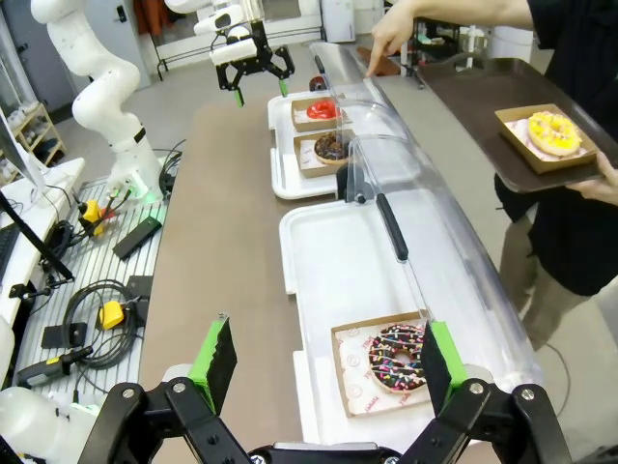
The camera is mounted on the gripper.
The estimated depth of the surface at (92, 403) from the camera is 576 mm.
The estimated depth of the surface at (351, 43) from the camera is 3751 mm.
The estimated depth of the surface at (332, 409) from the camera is 423 mm.
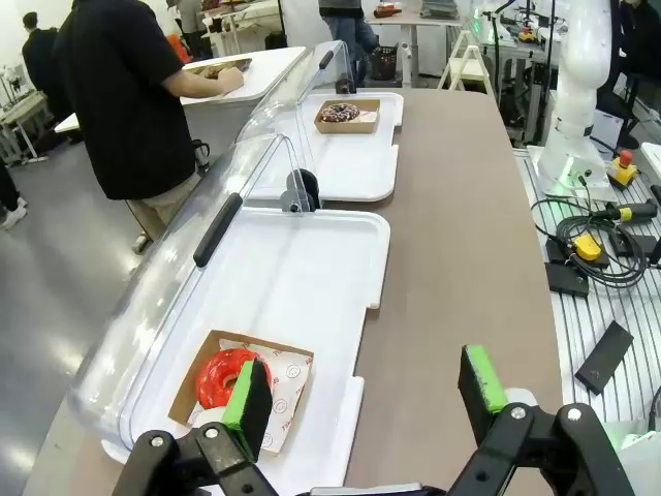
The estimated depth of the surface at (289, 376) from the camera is 422 mm.
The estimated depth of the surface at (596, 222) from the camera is 731 mm.
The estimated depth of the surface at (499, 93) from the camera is 1960 mm.
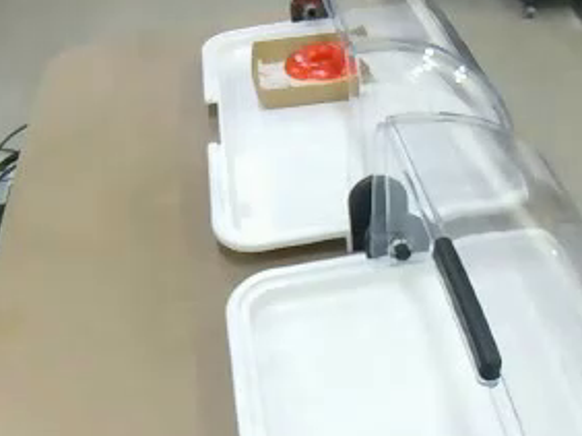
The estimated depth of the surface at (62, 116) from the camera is 965 mm.
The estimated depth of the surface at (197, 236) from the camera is 743 mm.
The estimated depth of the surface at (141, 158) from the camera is 863 mm.
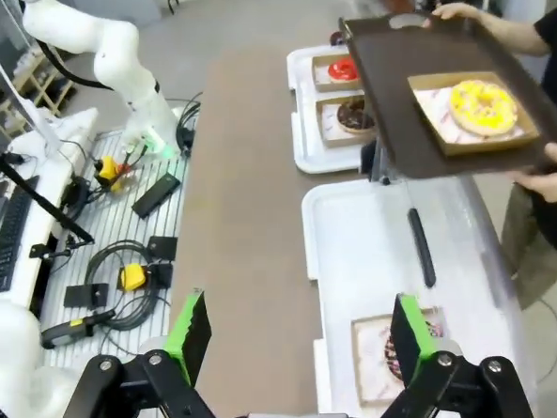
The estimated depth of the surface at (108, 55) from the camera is 711 mm.
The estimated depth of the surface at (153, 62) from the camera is 2844 mm.
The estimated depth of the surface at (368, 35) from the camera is 586 mm.
